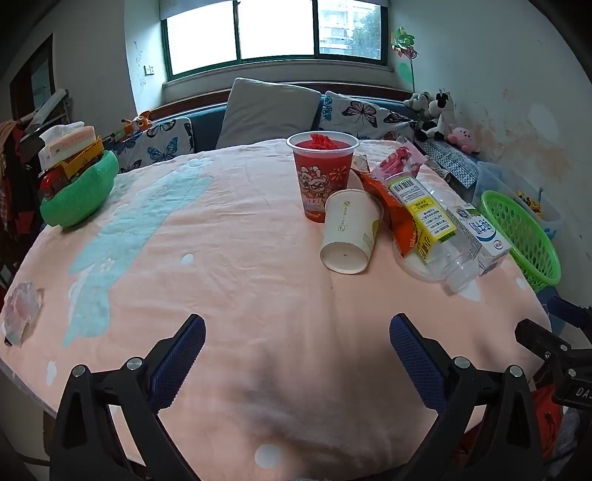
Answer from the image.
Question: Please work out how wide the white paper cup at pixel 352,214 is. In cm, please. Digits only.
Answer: 6

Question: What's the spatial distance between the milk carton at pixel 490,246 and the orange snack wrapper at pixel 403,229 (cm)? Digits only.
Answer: 13

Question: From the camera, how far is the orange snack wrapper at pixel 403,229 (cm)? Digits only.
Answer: 25

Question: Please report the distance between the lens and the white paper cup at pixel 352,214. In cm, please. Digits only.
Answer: 24

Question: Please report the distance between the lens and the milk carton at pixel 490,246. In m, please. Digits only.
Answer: 0.22

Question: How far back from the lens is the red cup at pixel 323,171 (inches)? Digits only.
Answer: 10

